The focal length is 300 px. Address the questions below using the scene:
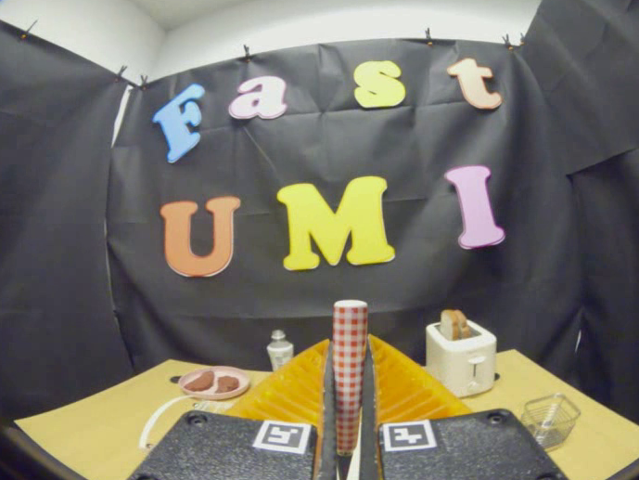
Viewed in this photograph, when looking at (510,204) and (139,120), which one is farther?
(139,120)

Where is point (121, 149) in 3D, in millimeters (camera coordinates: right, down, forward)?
(-898, -433, 1056)

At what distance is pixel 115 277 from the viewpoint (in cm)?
99.9

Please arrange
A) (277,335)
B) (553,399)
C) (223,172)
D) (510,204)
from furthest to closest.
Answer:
1. (223,172)
2. (510,204)
3. (277,335)
4. (553,399)

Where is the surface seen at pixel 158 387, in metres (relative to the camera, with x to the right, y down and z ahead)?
(-0.516, 0.529, 0.714)

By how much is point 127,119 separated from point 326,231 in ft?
3.71

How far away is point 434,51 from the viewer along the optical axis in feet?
3.22

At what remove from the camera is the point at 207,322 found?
1.00m

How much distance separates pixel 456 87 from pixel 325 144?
601 mm

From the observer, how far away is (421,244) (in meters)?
0.95

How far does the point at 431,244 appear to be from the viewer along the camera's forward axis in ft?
3.08

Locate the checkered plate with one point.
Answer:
[349,364]

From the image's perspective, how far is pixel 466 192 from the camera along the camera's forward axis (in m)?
0.93

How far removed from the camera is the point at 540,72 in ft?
2.53

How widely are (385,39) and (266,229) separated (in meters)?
1.07

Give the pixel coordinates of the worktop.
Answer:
(103, 430)

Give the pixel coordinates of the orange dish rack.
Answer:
[409, 391]

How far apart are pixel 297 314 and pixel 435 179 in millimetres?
706

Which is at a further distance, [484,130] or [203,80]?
[203,80]

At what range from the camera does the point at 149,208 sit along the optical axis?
105.7 cm
